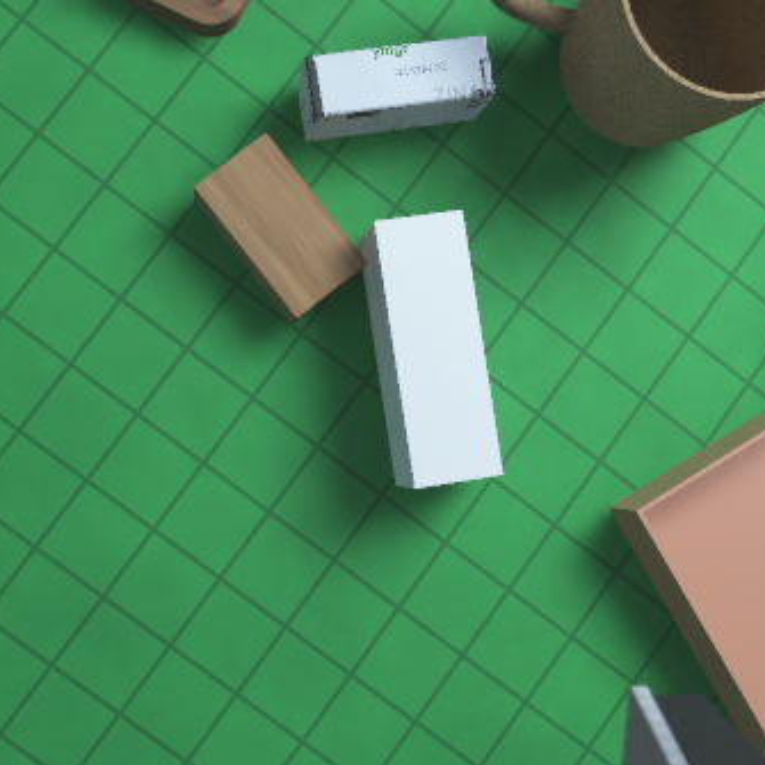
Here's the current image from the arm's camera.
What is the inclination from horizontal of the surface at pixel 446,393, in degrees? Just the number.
0
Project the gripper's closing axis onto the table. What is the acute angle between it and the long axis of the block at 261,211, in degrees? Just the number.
52
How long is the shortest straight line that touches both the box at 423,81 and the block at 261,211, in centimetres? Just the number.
1.6
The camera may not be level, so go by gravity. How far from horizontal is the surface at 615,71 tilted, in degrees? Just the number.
87
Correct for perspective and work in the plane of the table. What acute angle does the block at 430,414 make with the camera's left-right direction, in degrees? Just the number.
81
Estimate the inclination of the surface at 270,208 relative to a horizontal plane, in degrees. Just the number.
0
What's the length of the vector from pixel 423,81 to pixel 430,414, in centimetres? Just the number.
13.0
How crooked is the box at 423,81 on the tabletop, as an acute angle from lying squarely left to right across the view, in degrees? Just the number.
9
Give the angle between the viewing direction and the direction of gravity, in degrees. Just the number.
10
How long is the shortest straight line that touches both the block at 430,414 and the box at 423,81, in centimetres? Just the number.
4.4
